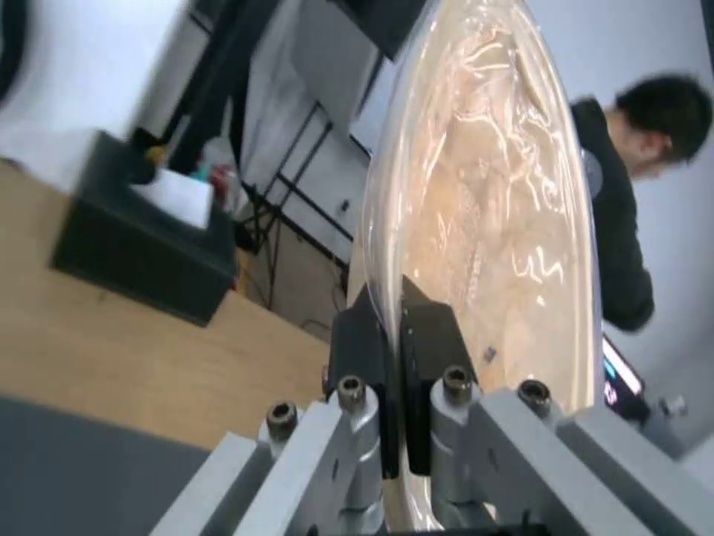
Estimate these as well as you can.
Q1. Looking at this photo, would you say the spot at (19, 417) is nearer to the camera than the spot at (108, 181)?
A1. Yep.

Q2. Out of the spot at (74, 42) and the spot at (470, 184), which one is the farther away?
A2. The spot at (74, 42).

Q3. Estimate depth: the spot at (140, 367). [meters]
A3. ~0.428 metres.

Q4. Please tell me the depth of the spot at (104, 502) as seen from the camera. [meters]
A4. ~0.327 metres.

